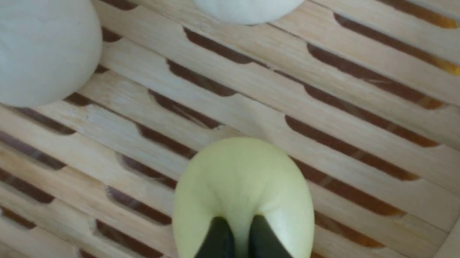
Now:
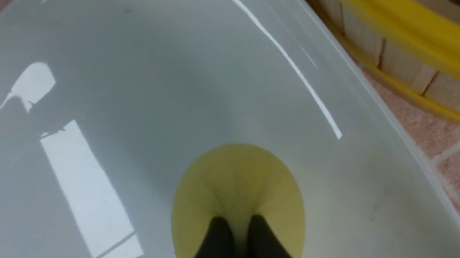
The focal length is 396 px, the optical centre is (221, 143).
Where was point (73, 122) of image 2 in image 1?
out of view
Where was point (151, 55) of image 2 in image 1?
out of view
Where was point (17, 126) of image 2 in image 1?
out of view
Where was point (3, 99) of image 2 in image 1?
out of view
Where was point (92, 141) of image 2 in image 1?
out of view
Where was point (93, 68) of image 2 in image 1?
out of view
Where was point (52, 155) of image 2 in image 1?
out of view
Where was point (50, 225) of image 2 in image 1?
out of view
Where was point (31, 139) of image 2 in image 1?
out of view
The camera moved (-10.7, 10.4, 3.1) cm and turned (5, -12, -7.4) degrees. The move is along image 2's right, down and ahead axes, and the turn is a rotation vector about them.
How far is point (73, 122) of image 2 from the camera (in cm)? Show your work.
Match in image 1: out of view, so can't triangulate
Estimated depth ≈ 21.3 cm
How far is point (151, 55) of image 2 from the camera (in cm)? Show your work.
Match in image 1: out of view, so can't triangulate
Estimated depth ≈ 19.9 cm
